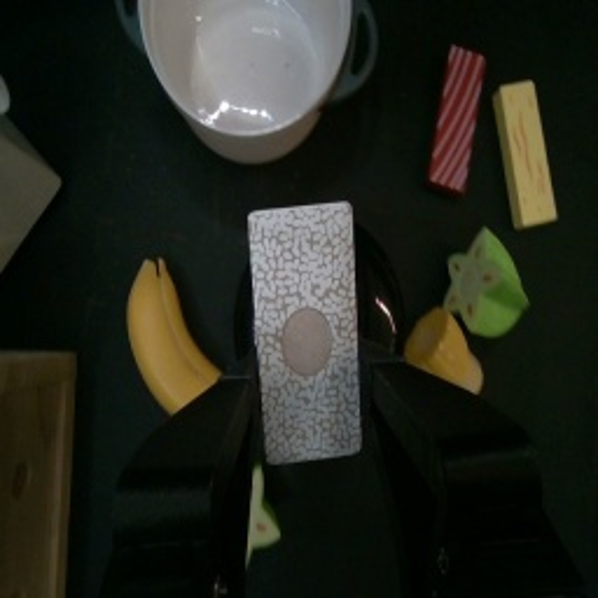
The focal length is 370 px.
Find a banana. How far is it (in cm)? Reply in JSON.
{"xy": [176, 370], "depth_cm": 23.2}
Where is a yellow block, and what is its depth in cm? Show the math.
Position in the image: (515, 103)
Opposite edges: (502, 158), (546, 151)
Span in the image = sqrt((546 - 502)^2 + (158 - 151)^2) = 45 px
True span ≈ 3.1 cm
Depth = focal length * true span / span in the image = 370 * 3.1 / 45 = 25.5 cm
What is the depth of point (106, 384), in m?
0.26
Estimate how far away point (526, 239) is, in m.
0.28
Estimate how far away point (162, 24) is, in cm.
22.8
